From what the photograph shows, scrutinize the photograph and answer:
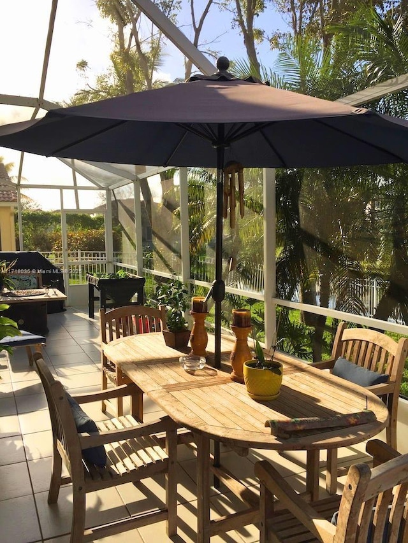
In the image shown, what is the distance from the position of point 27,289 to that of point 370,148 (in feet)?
19.3

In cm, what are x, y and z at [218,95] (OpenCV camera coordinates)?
(6, -69, 180)

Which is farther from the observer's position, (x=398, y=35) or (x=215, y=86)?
(x=398, y=35)

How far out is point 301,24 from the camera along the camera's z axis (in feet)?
14.8

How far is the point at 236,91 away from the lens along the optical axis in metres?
1.88

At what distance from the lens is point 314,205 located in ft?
12.9

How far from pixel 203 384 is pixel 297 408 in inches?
18.8

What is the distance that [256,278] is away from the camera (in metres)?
4.66

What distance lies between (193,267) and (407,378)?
344 centimetres

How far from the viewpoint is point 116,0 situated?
495 cm

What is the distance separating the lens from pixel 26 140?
2354mm

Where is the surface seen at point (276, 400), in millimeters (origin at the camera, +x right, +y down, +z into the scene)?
(321, 569, 2031)

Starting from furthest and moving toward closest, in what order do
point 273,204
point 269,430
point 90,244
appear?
point 90,244 > point 273,204 > point 269,430

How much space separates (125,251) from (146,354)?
6.77 m

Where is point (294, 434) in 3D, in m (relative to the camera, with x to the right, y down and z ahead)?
(0.33, 0.59, 1.68)

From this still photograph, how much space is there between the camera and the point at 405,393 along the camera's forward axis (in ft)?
10.6

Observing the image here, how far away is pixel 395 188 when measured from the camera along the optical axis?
318 cm

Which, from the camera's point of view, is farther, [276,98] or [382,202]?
[382,202]

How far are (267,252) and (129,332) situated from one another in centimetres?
155

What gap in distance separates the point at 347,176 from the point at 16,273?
6.59 metres

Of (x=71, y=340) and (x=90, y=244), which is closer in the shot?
(x=71, y=340)

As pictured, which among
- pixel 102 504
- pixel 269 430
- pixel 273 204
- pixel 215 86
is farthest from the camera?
pixel 273 204

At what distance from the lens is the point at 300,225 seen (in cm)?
410
